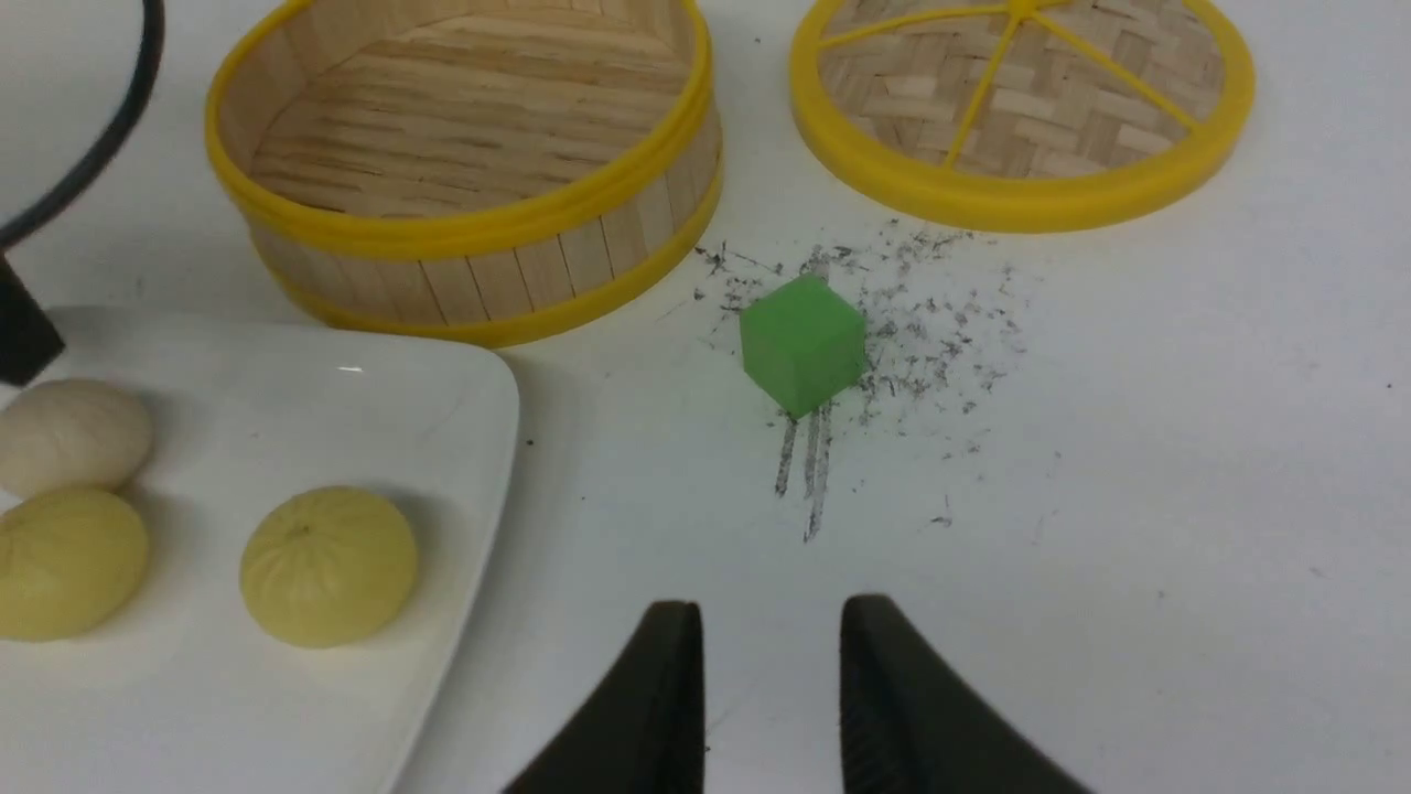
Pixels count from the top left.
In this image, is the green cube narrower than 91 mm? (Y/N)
Y
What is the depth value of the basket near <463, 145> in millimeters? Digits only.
463
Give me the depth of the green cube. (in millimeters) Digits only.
368
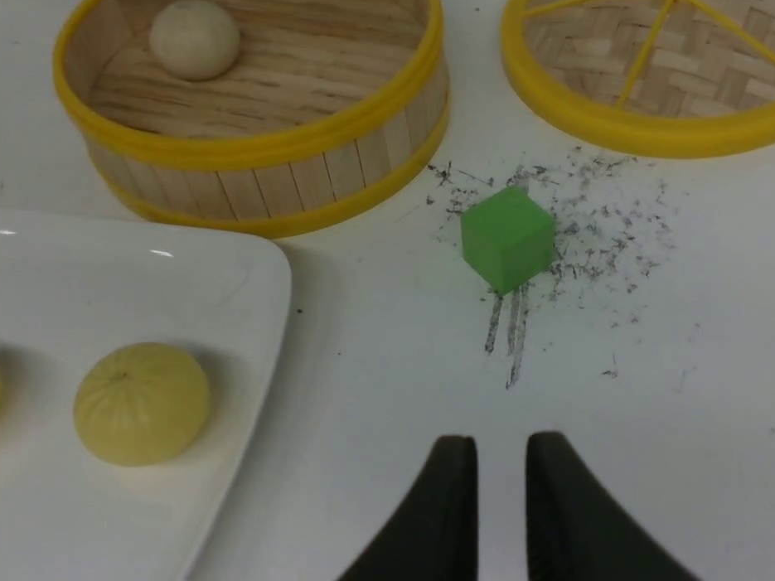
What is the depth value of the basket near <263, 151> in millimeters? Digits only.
368
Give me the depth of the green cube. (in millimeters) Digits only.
366
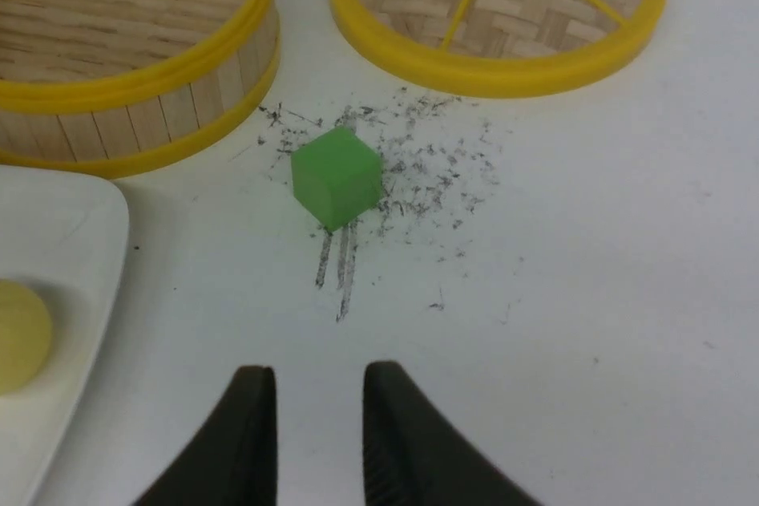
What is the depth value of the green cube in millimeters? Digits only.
366
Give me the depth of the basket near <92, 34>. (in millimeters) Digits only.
458
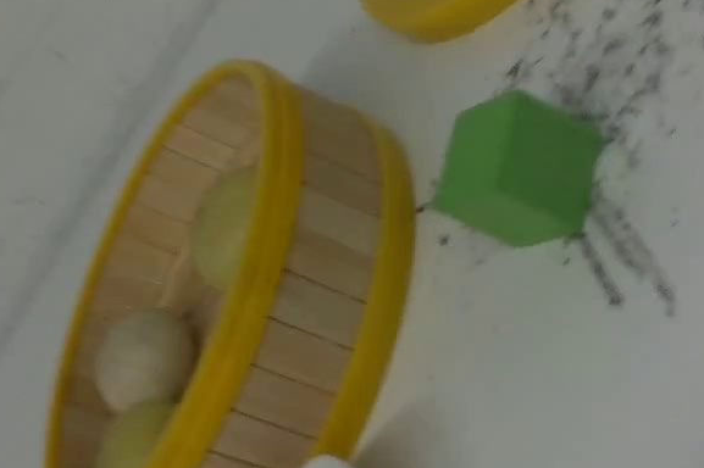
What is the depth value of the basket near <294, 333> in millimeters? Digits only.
391
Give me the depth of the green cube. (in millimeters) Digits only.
326
